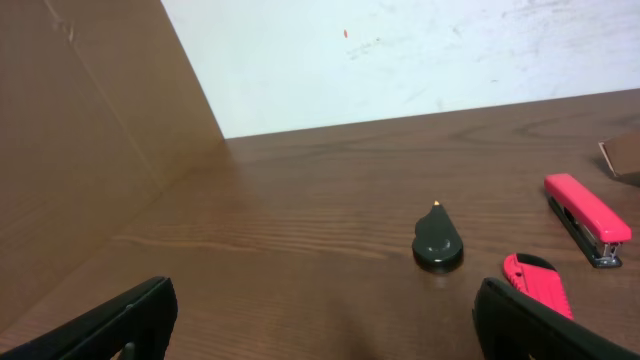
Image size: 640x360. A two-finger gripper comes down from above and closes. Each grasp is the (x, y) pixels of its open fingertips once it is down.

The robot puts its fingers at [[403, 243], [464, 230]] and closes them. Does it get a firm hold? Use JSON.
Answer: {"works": true}

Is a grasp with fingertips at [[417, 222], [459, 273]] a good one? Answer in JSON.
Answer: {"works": true}

